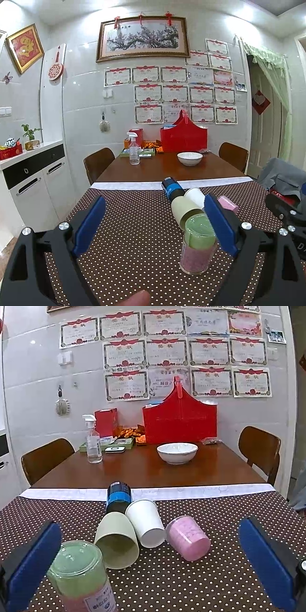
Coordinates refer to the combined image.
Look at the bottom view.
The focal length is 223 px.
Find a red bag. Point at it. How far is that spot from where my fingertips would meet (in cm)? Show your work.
Where the fingertips would meet: pixel (152, 519), depth ≈ 12.9 cm
Red bag: pixel (180, 423), depth ≈ 118.7 cm
Forward = object depth - fingertip depth = 118.7 - 12.9 = 105.8 cm
Right of the fingertips ≈ 15.8 cm
Down from the fingertips ≈ -22.4 cm
Straight-line distance = sqrt(forward^2 + right^2 + down^2) = sqrt(105.8^2 + 15.8^2 + (-22.4)^2) = 109.3 cm
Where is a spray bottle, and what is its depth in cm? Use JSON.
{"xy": [93, 441], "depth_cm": 95.9}
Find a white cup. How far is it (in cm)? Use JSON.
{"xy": [147, 522], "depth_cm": 40.9}
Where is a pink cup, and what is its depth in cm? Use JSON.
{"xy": [189, 538], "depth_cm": 35.7}
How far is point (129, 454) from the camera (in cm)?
104.4
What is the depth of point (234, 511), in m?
0.512
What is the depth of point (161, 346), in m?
1.255
